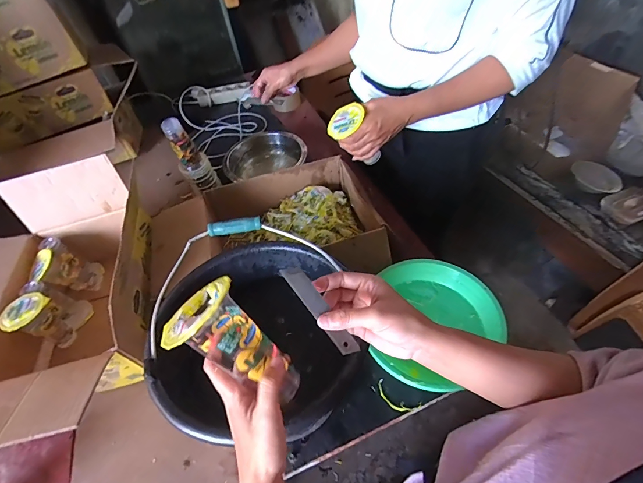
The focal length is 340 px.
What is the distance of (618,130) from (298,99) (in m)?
1.361

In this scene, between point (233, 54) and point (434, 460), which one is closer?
point (434, 460)

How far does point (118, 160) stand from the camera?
1006mm

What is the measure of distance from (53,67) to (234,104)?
0.512m

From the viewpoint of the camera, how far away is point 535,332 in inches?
52.73

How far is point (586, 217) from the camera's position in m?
1.246

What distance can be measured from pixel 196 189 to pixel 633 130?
5.795ft

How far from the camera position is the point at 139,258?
66.1 cm

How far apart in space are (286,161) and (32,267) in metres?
0.628

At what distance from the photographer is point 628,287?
3.645 feet

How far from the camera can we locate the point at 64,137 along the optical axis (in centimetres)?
97.2

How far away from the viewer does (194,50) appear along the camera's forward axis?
1492mm

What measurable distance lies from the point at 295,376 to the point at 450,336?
15.1 cm

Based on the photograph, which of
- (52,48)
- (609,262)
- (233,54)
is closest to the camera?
(52,48)

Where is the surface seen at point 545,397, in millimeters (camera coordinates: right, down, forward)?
(207, 144, 311)

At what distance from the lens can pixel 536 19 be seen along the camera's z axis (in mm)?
582

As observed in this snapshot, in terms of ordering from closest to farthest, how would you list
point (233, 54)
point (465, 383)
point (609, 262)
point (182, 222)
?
point (465, 383) < point (182, 222) < point (609, 262) < point (233, 54)

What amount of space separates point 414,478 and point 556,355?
0.738 feet

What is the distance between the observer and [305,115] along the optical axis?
1097 mm

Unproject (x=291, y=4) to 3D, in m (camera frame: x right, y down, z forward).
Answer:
(-0.155, -1.221, 1.744)

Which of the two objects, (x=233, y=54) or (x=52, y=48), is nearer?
(x=52, y=48)

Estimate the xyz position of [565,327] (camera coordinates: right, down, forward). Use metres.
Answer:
(0.942, 0.331, 1.304)

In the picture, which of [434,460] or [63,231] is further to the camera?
[434,460]
